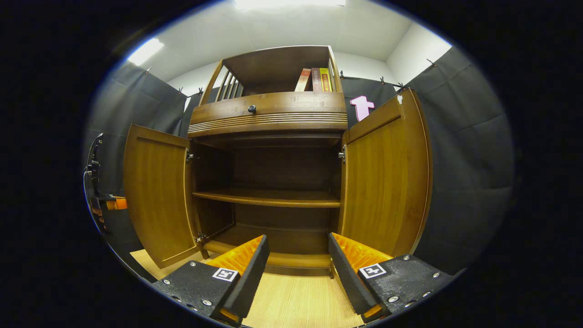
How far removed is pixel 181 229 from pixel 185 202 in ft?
0.413

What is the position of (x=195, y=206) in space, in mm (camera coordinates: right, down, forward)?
(-413, 189, 500)

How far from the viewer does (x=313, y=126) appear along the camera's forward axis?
40.2 cm

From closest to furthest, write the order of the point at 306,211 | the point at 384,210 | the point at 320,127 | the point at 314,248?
the point at 384,210, the point at 320,127, the point at 314,248, the point at 306,211

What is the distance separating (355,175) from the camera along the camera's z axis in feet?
1.090

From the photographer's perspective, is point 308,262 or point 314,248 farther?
point 314,248

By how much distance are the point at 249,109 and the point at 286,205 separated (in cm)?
35.5

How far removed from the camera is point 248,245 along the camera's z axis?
119mm

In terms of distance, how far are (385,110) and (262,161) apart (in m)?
0.740

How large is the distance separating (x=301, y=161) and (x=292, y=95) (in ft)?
1.499

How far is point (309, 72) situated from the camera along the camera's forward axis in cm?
60.5

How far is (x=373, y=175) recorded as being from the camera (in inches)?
9.77

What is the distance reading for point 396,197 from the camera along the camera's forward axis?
0.169 meters

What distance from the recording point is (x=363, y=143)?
0.287m

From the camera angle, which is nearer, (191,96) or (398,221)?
(398,221)

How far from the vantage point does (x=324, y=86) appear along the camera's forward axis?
57.7 centimetres

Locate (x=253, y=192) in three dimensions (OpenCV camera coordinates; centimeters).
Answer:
(-17.7, 12.6, 62.6)
